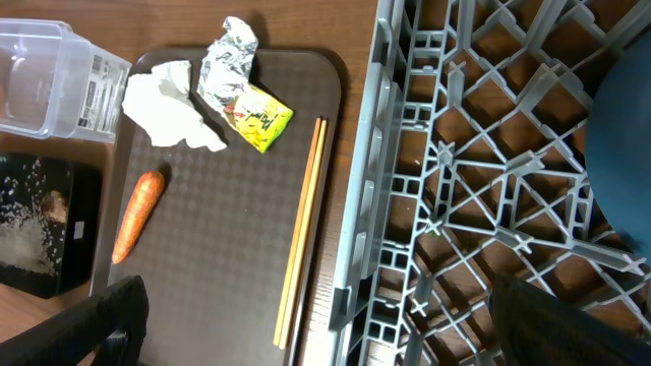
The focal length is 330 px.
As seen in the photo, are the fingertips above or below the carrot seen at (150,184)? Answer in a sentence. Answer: In the photo, the fingertips are below the carrot seen at (150,184).
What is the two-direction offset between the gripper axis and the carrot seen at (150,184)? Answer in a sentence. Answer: You'd move 21cm to the left and 9cm down.
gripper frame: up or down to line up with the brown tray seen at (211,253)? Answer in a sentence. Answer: Move down.
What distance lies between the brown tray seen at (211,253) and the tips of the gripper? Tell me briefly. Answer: Around 32cm, I'd say.
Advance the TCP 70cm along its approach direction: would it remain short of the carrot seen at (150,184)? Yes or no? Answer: no
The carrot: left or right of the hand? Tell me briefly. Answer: Going by the photo, left.
